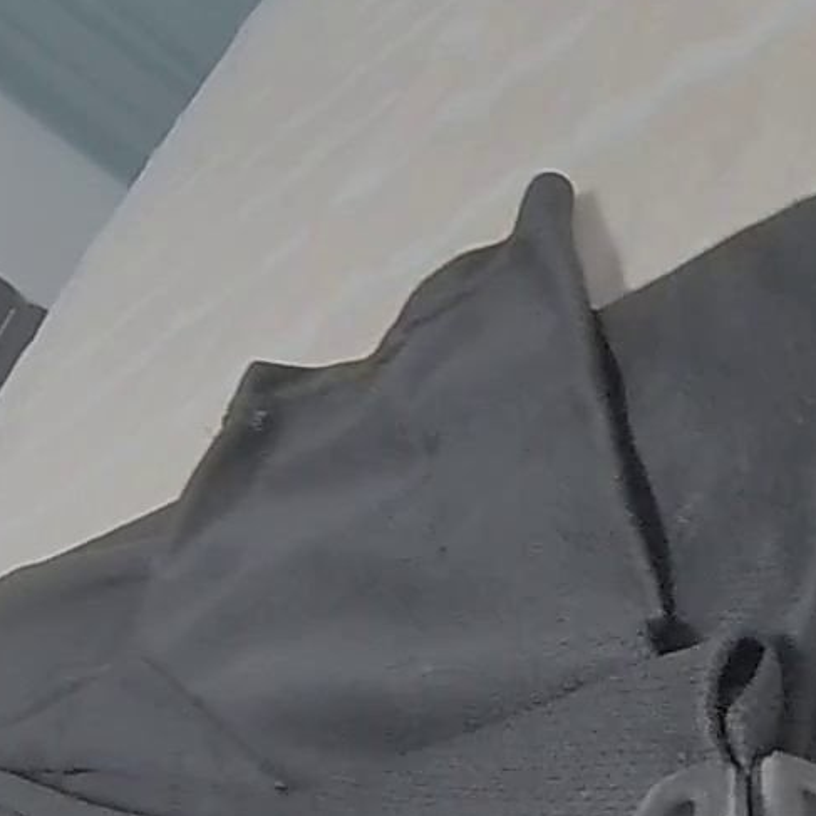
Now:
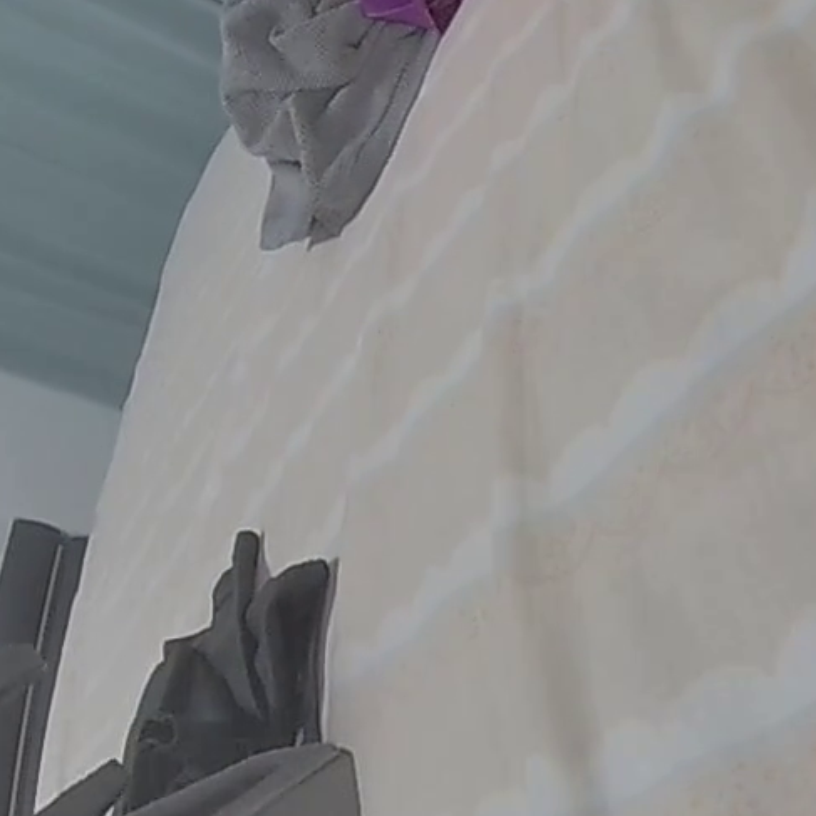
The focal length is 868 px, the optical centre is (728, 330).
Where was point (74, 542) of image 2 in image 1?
[28, 313]
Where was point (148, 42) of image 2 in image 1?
out of view
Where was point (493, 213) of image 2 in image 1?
out of view
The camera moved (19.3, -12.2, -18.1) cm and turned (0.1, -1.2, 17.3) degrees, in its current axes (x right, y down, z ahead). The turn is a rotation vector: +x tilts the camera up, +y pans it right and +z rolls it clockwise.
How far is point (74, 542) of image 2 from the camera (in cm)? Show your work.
Match in image 1: (28, 313)
Lens distortion: too large to triangulate
Depth ~ 218.8 cm
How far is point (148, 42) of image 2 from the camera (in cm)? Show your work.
Match in image 1: out of view, so can't triangulate
Depth ~ 158.1 cm
